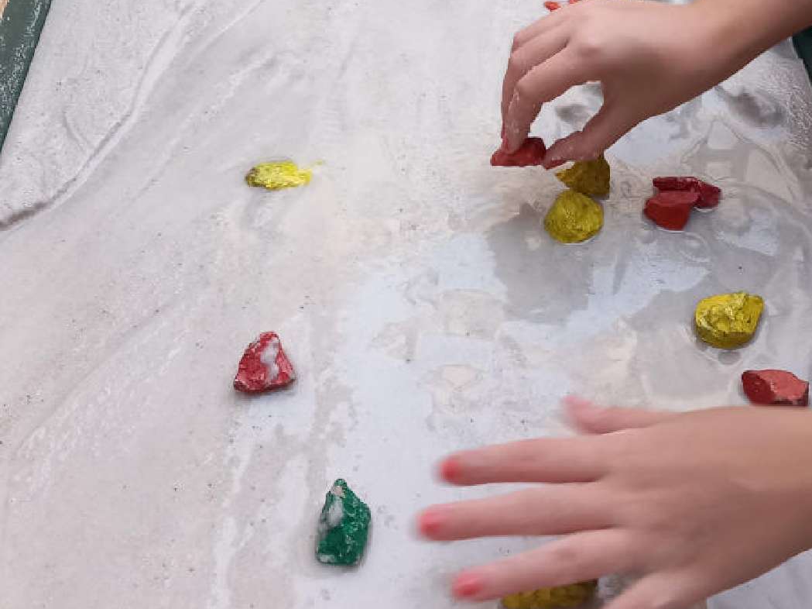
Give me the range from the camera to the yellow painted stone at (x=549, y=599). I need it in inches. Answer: 33.3
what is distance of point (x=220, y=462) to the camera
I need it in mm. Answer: 899
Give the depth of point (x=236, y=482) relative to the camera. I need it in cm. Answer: 89.2
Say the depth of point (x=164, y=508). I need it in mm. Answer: 881
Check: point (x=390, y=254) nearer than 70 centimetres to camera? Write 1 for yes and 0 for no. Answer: 0
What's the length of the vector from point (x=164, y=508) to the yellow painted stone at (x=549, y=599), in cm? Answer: 19.1
